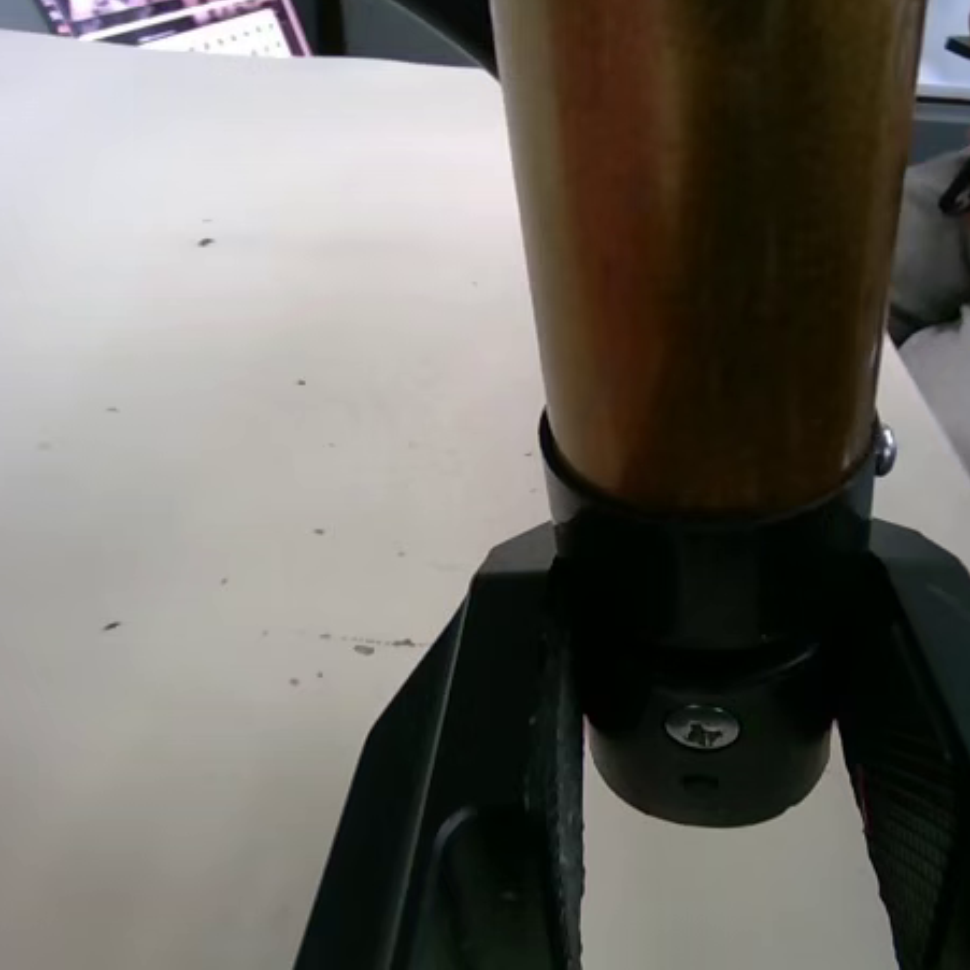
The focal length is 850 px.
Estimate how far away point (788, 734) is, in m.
0.08
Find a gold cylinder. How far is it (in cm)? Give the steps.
Position in the image: (669, 265)
Edge pixels: (523, 225), (893, 225)
Size in the image = 893 - 523 = 370 px
Physical size: about 2.7 cm
Depth = focal length * physical size / size in the image = 850 * 2.7 / 370 = 6.2 cm
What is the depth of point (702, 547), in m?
0.07
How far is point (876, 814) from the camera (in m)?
0.08
